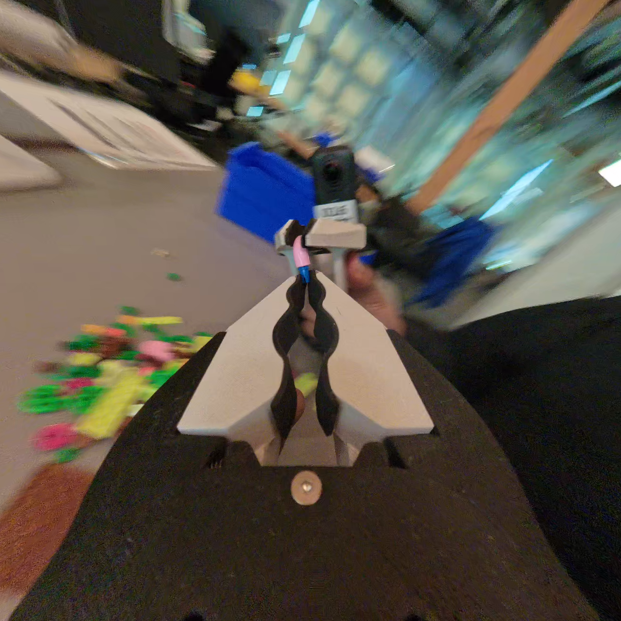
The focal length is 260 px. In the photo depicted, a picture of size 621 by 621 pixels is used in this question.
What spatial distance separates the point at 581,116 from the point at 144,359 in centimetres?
499.0

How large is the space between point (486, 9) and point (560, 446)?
490.4 centimetres

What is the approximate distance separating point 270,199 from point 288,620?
0.461 m

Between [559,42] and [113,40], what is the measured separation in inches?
123.55

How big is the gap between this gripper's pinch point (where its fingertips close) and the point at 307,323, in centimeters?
11.7

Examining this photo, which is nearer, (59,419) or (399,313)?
(59,419)

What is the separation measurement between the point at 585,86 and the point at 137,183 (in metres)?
4.310

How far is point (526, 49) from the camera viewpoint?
276.7cm

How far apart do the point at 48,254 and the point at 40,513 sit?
0.681ft

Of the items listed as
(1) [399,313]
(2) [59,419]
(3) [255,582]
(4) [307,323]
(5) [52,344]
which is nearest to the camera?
(3) [255,582]

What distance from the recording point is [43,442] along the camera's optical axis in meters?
0.147

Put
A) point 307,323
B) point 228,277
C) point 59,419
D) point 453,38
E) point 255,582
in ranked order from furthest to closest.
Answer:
1. point 453,38
2. point 228,277
3. point 307,323
4. point 59,419
5. point 255,582

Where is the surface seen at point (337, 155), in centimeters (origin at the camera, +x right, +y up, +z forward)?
(2.5, 14.5, 24.2)

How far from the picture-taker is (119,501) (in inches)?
2.02

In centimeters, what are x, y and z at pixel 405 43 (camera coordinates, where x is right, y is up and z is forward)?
(172.7, 483.6, 472.5)

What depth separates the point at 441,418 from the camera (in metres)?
0.067

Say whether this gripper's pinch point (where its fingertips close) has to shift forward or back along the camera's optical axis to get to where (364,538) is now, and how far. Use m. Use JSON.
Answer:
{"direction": "back", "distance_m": 0.109}

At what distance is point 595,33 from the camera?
192.5 centimetres

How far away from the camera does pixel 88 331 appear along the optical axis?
7.97 inches

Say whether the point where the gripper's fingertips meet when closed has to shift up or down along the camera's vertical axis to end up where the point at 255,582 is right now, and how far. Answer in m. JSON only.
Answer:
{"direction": "down", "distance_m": 0.056}

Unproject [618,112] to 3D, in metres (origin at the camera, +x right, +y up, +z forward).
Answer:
(3.298, 2.126, 2.792)

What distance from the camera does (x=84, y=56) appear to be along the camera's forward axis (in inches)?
9.28

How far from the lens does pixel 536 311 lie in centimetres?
33.5

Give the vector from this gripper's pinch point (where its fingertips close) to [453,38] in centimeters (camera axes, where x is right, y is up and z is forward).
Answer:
(207.2, 393.1, 362.9)

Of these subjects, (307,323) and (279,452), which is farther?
(307,323)

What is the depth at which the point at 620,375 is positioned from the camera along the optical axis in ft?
0.772
